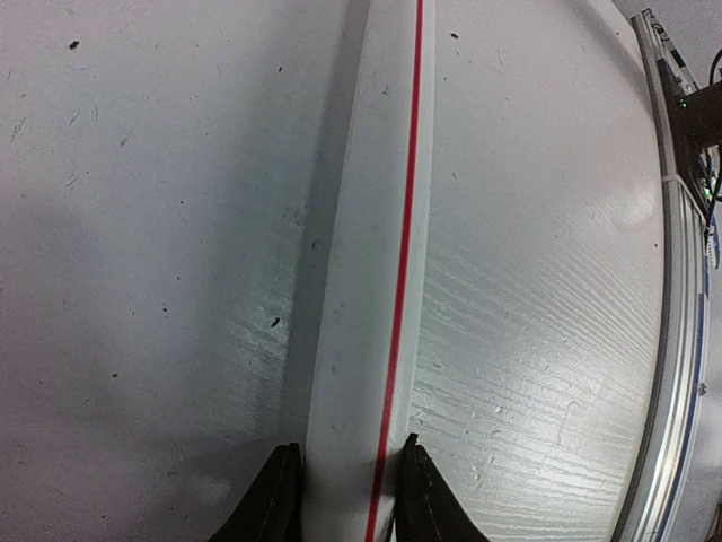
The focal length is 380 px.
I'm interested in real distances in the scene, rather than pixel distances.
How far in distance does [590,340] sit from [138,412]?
191 mm

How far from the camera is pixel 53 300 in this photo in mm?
75

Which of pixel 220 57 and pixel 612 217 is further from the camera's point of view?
pixel 612 217

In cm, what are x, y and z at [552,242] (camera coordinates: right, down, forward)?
(9.1, -1.0, 15.8)

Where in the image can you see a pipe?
(361, 281)

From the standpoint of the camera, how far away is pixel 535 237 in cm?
15.2

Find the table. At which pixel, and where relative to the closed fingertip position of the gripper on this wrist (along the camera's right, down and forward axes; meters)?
(542, 281), offset (0.081, -0.044, 0.057)

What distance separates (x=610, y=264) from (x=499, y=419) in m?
0.12

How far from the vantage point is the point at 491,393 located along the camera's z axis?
0.13 metres

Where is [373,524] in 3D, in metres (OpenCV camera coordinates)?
(0.006, 0.065, 0.081)

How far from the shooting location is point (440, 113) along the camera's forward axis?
0.456 ft

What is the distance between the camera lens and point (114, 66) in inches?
3.46

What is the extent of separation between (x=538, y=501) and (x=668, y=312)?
0.19m

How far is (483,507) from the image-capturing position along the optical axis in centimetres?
12.0

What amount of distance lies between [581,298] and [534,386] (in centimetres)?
5.5

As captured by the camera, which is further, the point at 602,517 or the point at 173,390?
the point at 602,517

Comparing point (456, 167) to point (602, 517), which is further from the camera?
point (602, 517)

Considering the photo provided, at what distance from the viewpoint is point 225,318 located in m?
0.09

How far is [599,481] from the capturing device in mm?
159
